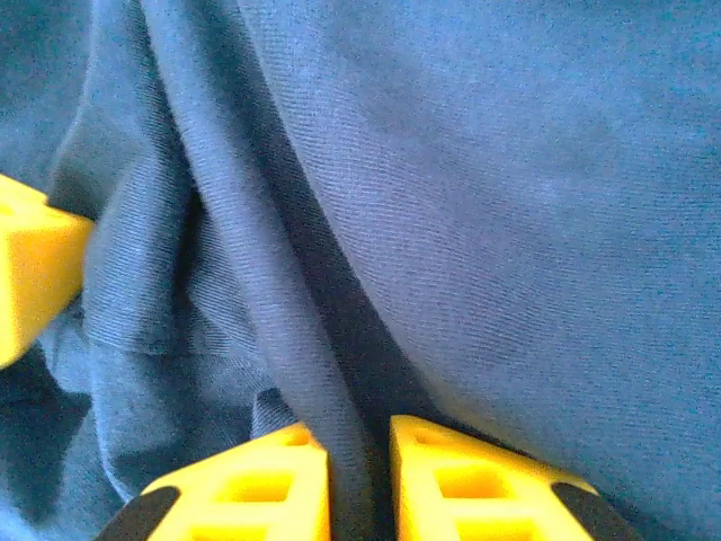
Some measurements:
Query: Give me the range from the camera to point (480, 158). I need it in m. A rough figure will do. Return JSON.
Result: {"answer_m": 0.07}
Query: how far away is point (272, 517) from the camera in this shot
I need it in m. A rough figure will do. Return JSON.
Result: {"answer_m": 0.06}
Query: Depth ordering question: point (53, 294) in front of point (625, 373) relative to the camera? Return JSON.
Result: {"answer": false}
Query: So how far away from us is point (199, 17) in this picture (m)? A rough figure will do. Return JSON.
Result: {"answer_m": 0.07}
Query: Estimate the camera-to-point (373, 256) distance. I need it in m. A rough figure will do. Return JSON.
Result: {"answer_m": 0.07}
